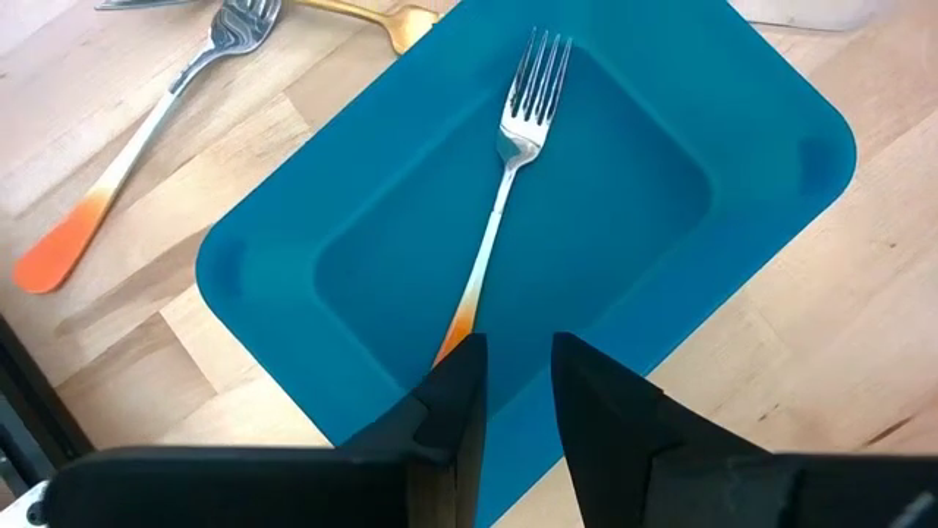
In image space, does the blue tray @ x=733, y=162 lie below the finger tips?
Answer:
no
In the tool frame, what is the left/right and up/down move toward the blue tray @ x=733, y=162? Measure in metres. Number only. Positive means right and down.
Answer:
+0.097, -0.030
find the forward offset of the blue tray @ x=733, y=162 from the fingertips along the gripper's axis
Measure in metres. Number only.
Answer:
0.102
